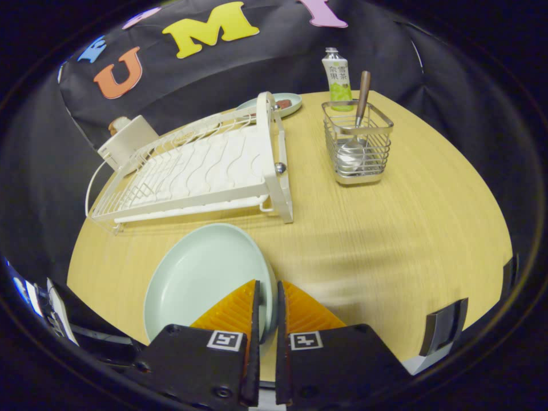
Query: What distance is the empty white dish rack near (197, 165) from the camera at, in cm? No need to be exact.
Result: Approximately 37 cm.
Query: Could you tell me how far apart point (363, 227) and point (116, 226) really are, in cm? No need to be exact.
Result: Approximately 47 cm.
Query: how far away is the wooden table near (414, 228) from the camera in this shot
Use cm. No need to be exact.
Result: Approximately 18 cm.
